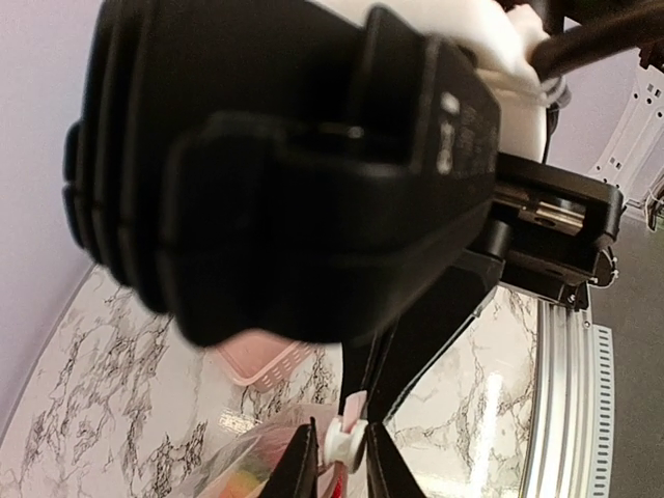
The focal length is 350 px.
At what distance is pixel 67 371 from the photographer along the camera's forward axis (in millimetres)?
398

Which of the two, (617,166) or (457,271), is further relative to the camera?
(617,166)

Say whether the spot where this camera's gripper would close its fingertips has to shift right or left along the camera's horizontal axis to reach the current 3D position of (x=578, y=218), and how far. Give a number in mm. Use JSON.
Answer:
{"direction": "right", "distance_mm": 61}

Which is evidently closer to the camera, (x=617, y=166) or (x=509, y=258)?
(x=509, y=258)

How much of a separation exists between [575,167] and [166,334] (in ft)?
2.594

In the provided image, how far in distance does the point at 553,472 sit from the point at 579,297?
26.1 centimetres

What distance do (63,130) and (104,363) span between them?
0.363 m

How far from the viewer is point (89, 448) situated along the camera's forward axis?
0.336 m

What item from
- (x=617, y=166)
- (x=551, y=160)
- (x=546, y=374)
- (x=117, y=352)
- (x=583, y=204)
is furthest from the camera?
(x=551, y=160)

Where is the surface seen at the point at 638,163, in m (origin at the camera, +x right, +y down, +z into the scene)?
(0.366, -0.113, 0.309)

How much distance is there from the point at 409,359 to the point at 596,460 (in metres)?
0.444

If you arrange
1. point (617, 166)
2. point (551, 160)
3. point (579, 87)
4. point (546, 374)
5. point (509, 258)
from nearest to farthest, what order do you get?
point (509, 258)
point (617, 166)
point (546, 374)
point (579, 87)
point (551, 160)

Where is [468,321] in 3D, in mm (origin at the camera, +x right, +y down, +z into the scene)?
(35, 17, 88)

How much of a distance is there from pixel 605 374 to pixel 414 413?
290mm

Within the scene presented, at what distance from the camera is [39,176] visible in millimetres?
388

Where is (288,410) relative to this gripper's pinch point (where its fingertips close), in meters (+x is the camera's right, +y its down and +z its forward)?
(-0.059, 0.127, 0.288)

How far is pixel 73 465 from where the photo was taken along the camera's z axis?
31.9 cm

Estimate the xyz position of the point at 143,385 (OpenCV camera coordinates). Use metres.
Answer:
(-0.258, 0.172, 0.395)

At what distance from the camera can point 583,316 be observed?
1.418 ft

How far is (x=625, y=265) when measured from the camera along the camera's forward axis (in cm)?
47.9

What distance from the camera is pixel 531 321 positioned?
0.436 meters

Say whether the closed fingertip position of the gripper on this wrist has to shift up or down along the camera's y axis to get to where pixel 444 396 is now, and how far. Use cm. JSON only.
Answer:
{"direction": "down", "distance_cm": 11.6}

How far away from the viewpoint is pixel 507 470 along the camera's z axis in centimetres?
32.4

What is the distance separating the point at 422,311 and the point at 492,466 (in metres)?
0.366

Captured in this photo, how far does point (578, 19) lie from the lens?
0.338ft

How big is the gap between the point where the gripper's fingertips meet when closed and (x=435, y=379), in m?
0.341

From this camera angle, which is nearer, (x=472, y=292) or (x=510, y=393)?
(x=472, y=292)
